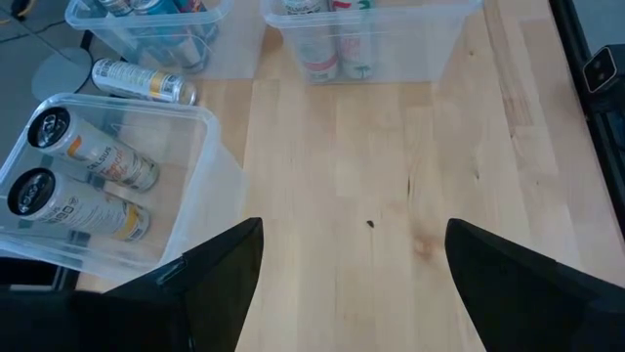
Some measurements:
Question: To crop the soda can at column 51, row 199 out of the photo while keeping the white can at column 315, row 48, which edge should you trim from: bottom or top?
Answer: Bottom.

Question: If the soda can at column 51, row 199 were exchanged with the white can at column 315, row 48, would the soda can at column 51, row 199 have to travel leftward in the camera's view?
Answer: No.

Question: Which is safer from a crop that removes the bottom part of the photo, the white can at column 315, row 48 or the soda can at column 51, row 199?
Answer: The white can.

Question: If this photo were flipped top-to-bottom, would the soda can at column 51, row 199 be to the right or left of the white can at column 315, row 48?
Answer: Left.

